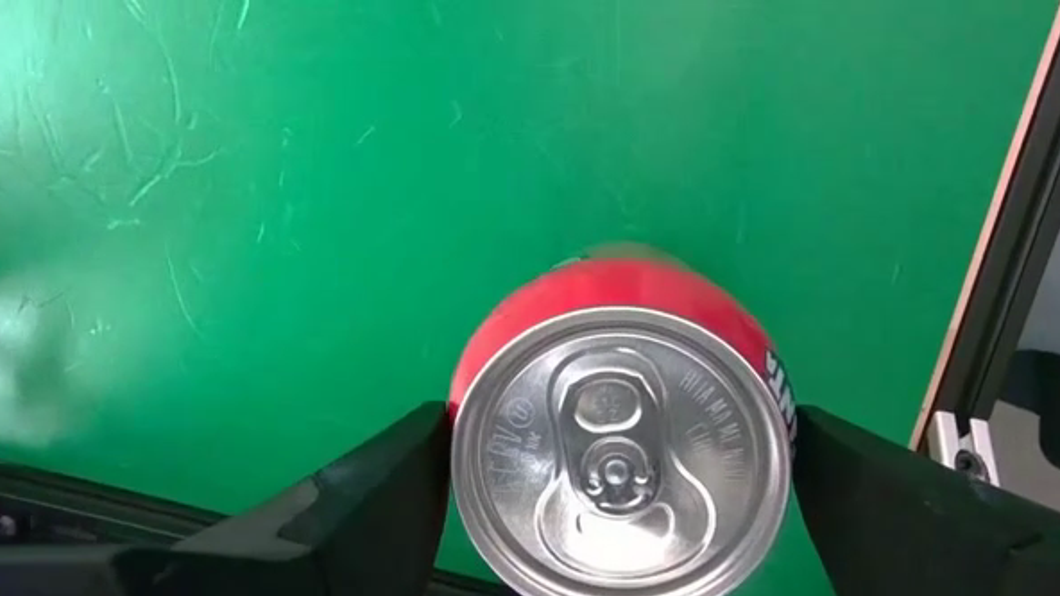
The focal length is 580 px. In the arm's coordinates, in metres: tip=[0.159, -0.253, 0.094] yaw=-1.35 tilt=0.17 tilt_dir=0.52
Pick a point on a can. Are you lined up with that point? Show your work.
Can: at (622, 400)
Going straight down, the gripper lands at: (622, 428)
Gap right in the image: about -0.001 m
Gap up in the image: about 0.010 m
Image right, in the arm's axes = (cos(yaw), sin(yaw)) = (cos(-1.35), sin(-1.35)) = (0.219, -0.976)
Image up, in the arm's axes = (-sin(yaw), cos(yaw)) = (0.976, 0.219)
Move = gap right * image right + gap up * image up = -0.001 * (0.219, -0.976) + 0.010 * (0.976, 0.219) = (0.010, 0.003) m
Target = tip + move = (0.159, -0.253) + (0.010, 0.003) = (0.169, -0.250) m
Distance to move = sqrt(0.010^2 + 0.003^2) = 0.010 m
Lined up (within 0.02 m)? 0.010 < 0.02, so yes
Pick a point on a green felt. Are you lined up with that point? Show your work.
Green felt: at (296, 170)
Going straight down, the gripper lands at: (622, 428)
Gap right in the image: about -0.114 m
Gap up in the image: about 0.056 m
Image right, in the arm's axes = (cos(yaw), sin(yaw)) = (cos(-1.35), sin(-1.35)) = (0.219, -0.976)
Image up, in the arm's axes = (-sin(yaw), cos(yaw)) = (0.976, 0.219)
Move = gap right * image right + gap up * image up = -0.114 * (0.219, -0.976) + 0.056 * (0.976, 0.219) = (0.030, 0.124) m
Target = tip + move = (0.159, -0.253) + (0.030, 0.124) = (0.189, -0.129) m
Distance to move = sqrt(0.030^2 + 0.124^2) = 0.128 m
Lined up (within 0.02 m)? 0.128 >= 0.02, so no
